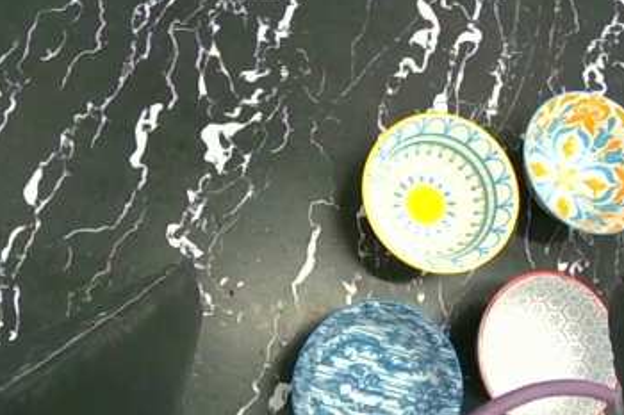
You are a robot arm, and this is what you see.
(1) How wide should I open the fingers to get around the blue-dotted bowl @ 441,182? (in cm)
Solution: Roughly 12.1cm
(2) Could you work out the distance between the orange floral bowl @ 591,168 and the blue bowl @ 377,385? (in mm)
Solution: Roughly 266mm
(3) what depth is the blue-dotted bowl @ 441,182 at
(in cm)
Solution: Roughly 56.3cm
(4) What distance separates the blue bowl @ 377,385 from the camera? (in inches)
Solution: Roughly 20.2in
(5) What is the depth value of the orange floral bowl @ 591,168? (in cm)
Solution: Roughly 61.4cm
